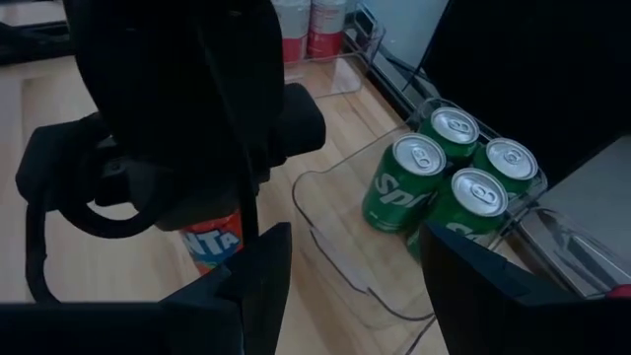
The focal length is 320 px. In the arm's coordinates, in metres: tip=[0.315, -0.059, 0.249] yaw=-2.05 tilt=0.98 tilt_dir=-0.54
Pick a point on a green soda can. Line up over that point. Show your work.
Green soda can: at (469, 203)
Spot straight below the gripper: (307, 348)
Gap right in the image ~ 0.141 m
Gap up in the image ~ 0.105 m
Image right, in the arm's axes = (cos(yaw), sin(yaw)) = (cos(-2.05), sin(-2.05)) = (-0.461, -0.887)
Image up, in the arm's axes = (-sin(yaw), cos(yaw)) = (0.887, -0.461)
Move = gap right * image right + gap up * image up = 0.141 * (-0.461, -0.887) + 0.105 * (0.887, -0.461) = (0.028, -0.173) m
New position = tip + move = (0.315, -0.059) + (0.028, -0.173) = (0.343, -0.232) m
Distance to move = sqrt(0.028**2 + (-0.173)**2) = 0.175 m
Lined up already (within 0.02 m)? 0.175 >= 0.02, so no
